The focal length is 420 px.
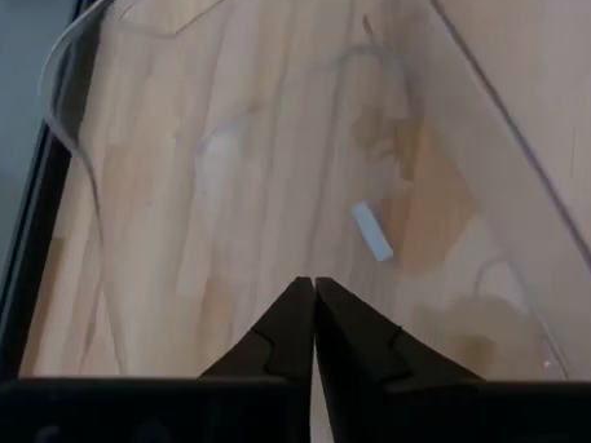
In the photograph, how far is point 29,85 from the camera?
1.838 m

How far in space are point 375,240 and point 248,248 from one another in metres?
0.077

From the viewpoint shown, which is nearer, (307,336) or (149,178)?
(307,336)

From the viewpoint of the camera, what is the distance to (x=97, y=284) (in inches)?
11.66

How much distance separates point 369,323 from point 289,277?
0.163 m

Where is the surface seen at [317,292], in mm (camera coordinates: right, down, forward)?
(5, 16, 96)

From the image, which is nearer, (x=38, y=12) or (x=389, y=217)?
(x=389, y=217)

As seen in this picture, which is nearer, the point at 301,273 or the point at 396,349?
the point at 396,349

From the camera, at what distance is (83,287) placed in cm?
30.1

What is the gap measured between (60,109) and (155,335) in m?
0.206

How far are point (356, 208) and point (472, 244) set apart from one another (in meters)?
0.062

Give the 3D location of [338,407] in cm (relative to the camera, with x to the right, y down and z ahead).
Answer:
(0.8, 3.7, 8.3)

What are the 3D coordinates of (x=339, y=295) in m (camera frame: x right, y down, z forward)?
(0.010, 0.016, 0.093)

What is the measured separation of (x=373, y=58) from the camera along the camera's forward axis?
9.78 inches

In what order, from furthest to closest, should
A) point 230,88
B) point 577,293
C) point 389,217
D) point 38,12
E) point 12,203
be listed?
point 38,12, point 12,203, point 230,88, point 389,217, point 577,293

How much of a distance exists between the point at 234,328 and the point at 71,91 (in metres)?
0.246

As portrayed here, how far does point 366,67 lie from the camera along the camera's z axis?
249mm

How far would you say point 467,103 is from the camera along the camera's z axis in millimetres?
221

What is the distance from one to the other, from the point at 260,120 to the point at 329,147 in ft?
0.174

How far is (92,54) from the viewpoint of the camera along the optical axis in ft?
1.152

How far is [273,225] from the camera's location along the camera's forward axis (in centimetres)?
25.0

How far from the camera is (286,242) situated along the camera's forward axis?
0.245 m

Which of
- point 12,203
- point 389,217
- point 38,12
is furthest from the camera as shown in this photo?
point 38,12
